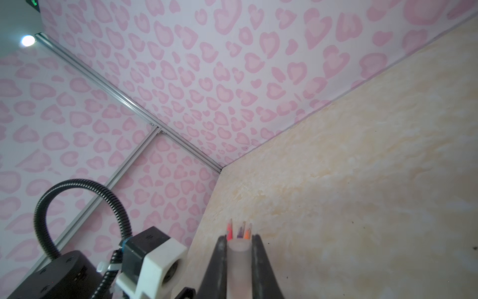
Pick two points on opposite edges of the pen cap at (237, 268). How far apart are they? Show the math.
True size ~ 1.0 cm
Edge pixels: (227, 268), (251, 268)
Size in the image = 251 - 227 = 24 px
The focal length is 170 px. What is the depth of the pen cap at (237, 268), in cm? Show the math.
Distance = focal length * true size / size in the image = 170 * 1.0 / 24 = 7.1 cm
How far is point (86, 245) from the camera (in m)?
0.59
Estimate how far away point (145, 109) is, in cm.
84.4
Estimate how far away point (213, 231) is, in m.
0.61
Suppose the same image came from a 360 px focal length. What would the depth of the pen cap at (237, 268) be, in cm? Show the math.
Distance = focal length * true size / size in the image = 360 * 1.0 / 24 = 15.0 cm
